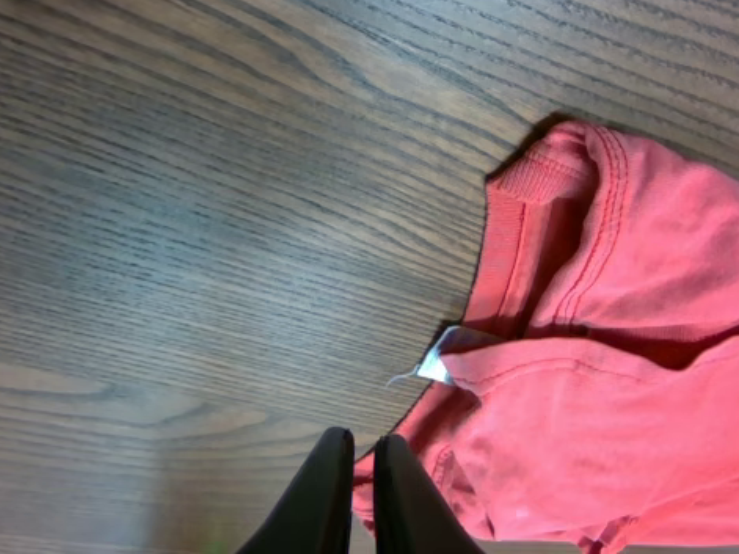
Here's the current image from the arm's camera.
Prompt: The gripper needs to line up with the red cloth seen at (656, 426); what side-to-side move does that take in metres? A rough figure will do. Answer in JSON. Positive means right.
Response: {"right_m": 0.15}

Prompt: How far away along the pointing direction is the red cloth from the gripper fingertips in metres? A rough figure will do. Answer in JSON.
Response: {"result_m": 0.13}

